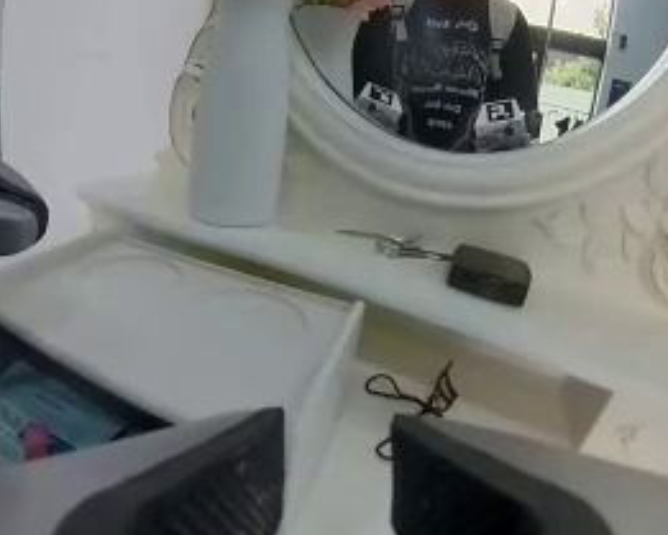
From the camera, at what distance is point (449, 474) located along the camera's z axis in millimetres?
82

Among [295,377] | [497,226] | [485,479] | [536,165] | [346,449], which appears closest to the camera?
[485,479]

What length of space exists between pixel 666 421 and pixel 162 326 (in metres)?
0.35

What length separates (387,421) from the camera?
28.9 cm

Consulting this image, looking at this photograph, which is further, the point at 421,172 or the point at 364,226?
the point at 364,226

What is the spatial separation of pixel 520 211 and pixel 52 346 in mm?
363

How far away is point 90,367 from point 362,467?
18.1cm

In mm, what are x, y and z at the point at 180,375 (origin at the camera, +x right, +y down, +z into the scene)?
(-81, 58, 198)

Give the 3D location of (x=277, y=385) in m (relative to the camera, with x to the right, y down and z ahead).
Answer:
(-0.030, 0.063, 0.202)

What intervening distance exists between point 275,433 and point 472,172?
28.8 centimetres

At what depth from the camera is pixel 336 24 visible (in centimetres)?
40.3

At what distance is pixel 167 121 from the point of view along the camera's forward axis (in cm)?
49.7

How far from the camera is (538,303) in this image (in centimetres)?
29.4

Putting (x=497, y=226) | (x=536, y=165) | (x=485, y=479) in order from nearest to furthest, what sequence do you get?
(x=485, y=479)
(x=536, y=165)
(x=497, y=226)

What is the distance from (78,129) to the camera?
60.9cm

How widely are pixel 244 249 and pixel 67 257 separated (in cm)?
14.5

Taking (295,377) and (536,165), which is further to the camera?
(536,165)

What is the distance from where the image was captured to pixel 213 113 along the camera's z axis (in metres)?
0.32

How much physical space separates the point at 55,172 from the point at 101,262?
0.59 m

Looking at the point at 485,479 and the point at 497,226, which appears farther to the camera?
the point at 497,226

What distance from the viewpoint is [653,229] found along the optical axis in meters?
0.27

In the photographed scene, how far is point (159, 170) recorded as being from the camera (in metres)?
0.49

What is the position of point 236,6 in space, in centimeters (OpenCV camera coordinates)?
(-8.5, -22.1, 28.3)
